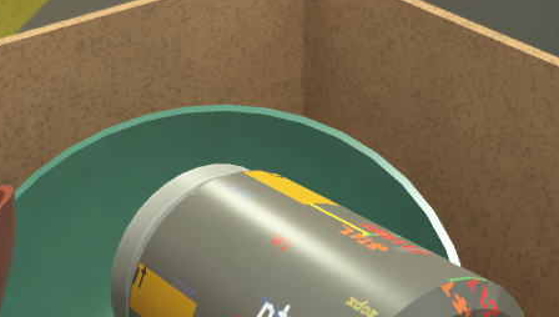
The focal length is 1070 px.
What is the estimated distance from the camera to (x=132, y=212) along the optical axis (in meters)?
0.428

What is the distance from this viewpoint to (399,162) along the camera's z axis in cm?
49.7

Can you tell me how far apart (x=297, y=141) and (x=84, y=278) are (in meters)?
0.099

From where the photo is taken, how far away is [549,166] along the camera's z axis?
420 mm

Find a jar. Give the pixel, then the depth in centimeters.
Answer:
(308, 308), 29.4 centimeters

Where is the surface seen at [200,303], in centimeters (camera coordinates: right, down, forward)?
(-2.4, 4.3, 32.1)

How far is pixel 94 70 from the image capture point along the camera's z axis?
45.9 centimetres

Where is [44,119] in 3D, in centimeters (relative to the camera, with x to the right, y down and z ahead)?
(-9.9, -1.7, 45.4)

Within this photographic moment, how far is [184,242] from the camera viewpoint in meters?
0.337

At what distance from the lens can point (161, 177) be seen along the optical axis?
42.8 centimetres

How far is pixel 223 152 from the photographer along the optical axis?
0.426 m

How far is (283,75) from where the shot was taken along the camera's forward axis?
52.8 cm
